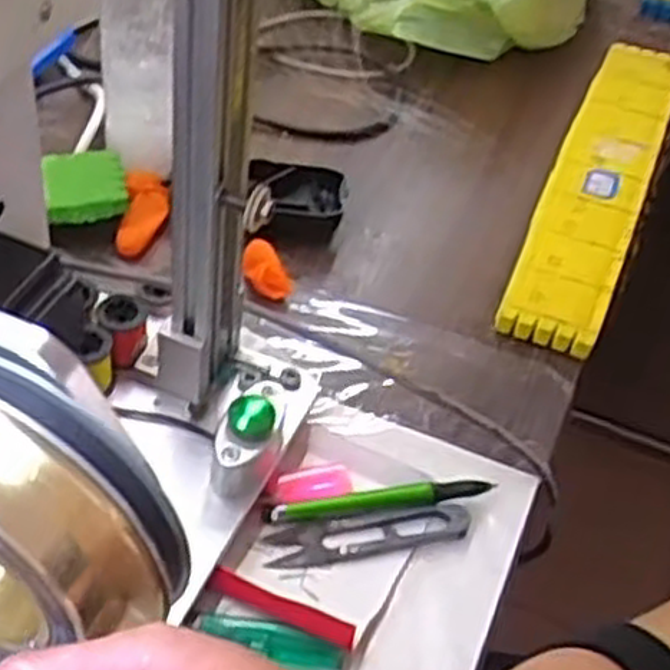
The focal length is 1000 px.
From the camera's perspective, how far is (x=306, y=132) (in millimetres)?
716

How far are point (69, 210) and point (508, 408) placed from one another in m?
0.282

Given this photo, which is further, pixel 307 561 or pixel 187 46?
pixel 307 561

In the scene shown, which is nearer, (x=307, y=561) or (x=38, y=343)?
(x=38, y=343)

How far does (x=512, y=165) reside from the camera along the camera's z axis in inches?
28.48

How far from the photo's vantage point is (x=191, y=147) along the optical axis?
42.5 cm

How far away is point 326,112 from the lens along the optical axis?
0.733 metres

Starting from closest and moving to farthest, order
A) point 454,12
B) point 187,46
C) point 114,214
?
point 187,46, point 114,214, point 454,12

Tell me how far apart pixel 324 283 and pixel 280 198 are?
0.063m

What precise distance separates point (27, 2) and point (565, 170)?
1.306ft

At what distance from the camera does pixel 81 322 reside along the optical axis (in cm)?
49.6

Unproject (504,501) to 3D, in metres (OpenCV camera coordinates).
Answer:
(0.082, 0.084, 0.514)

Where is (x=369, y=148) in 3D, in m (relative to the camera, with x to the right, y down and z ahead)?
(0.021, -0.126, 0.706)

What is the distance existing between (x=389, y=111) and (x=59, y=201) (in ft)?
0.831

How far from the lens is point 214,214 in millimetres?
443

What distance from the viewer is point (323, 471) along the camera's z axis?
1.683 ft

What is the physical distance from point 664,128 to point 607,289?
0.575 ft

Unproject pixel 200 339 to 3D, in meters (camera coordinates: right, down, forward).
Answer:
(-0.067, 0.002, 0.489)

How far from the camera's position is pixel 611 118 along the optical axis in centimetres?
73.2

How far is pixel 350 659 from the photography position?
17.44 inches

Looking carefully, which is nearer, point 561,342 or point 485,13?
point 561,342

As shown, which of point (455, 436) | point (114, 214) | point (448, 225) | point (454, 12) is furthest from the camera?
point (454, 12)

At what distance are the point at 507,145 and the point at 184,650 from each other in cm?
54.5
